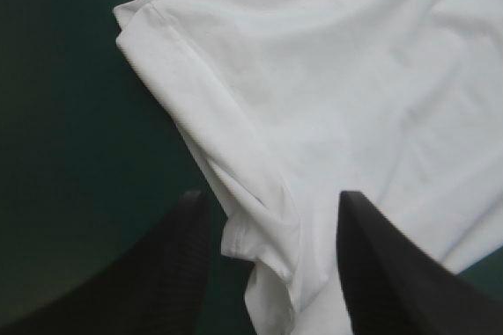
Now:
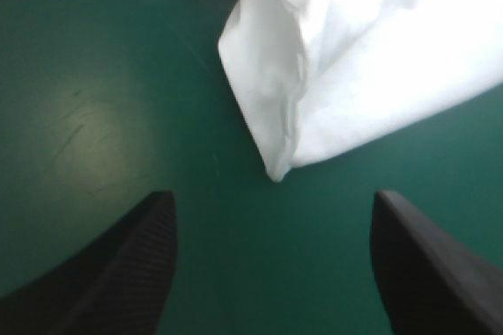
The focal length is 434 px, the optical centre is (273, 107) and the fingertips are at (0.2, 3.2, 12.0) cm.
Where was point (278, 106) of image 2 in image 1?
[279, 333]
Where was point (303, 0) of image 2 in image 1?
[289, 279]
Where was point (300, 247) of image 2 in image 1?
out of view
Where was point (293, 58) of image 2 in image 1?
[286, 306]
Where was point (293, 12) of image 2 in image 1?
[285, 285]
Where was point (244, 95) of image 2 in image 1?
[259, 326]
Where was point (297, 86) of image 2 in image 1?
[289, 322]
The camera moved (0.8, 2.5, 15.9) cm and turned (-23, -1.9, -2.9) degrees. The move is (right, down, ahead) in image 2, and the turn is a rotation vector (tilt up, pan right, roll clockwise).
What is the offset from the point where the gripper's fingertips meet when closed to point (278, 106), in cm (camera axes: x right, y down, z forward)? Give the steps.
Match in image 1: (279, 333)
Lens distortion: small, but the point shifts too little to triangulate reliably
Depth ≈ 16.2 cm
Right of the camera = (x − centre x) × depth / focal length = (278 − 273) × 16.2 / 434 = 0.2 cm
Down from the camera = (y − centre y) × depth / focal length = (106 − 107) × 16.2 / 434 = 0.0 cm
From the fingertips = (right, down, depth) − fingertips = (0.2, 0.0, 16.2) − (0.2, 3.2, 12.0) = (0.0, -3.2, 4.2) cm
Between the fingers? no
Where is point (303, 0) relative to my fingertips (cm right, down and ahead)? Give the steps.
Match in image 1: (289, 279)
Lens distortion: small
Corrected for the turn = (289, 279) rotated by (23, 1.9, 2.9) degrees = (298, 98)
Shift in y = 98 − 0 = 98 px
Pixels from centre = 98 − 107 = -9 px
Depth = (focal length × move down − pixels from centre × move ahead) / shift = (434 × 2.5 − (-9) × 15.9) / 98 = (1085 − (-143.1)) / 98 = 1228.1 / 98 = 12.5 cm
Right of the camera = (x − centre x) × depth / focal length = (303 − 273) × 12.5 / 434 = 0.9 cm
Down from the camera = (y − centre y) × depth / focal length = (0 − 107) × 12.5 / 434 = -3.1 cm
From the fingertips = (right, down, depth) − fingertips = (0.9, -3.1, 12.5) − (0.2, 3.2, 12.0) = (0.7, -6.3, 0.5) cm
Between the fingers? no
